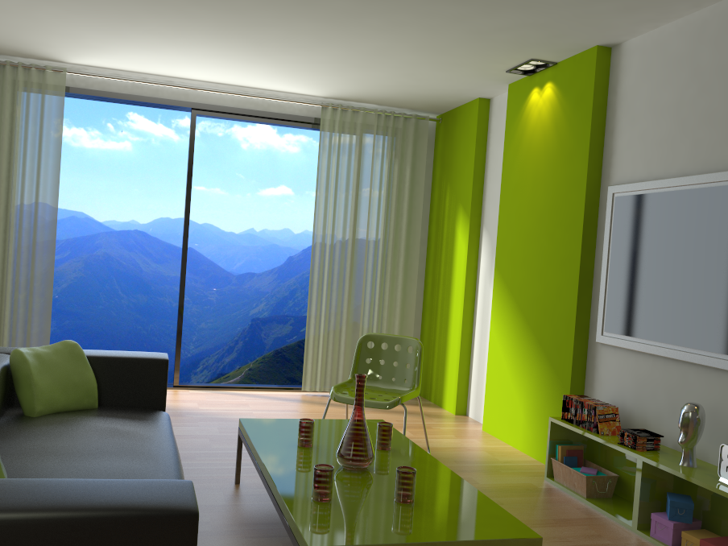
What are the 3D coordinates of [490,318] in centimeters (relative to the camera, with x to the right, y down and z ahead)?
(97, 35, 547)

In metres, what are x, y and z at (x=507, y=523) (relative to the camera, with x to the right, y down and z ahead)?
(0.50, 0.88, 2.51)

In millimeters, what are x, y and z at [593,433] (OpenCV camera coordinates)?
(1251, 875, 3920)

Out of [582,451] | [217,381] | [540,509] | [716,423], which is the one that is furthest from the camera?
[217,381]

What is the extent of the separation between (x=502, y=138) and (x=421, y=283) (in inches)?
66.4

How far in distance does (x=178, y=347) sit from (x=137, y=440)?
10.3 ft

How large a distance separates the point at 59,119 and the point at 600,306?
4.33 metres

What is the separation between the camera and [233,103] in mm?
6206

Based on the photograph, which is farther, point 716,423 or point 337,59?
point 337,59

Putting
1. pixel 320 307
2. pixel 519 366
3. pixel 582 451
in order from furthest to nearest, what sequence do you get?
1. pixel 320 307
2. pixel 519 366
3. pixel 582 451

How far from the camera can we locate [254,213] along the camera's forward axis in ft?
40.7

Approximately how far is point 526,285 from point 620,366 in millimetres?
1028

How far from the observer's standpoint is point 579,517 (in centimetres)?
367

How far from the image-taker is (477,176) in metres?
5.93

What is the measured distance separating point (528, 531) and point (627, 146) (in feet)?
8.46

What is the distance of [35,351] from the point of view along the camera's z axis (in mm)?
3485

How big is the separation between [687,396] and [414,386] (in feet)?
5.15

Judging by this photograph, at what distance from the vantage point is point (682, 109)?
12.5 ft

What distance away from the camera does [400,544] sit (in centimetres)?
226

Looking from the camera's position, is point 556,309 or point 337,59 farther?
point 337,59

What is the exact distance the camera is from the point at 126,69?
5746 millimetres

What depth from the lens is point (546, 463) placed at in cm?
428
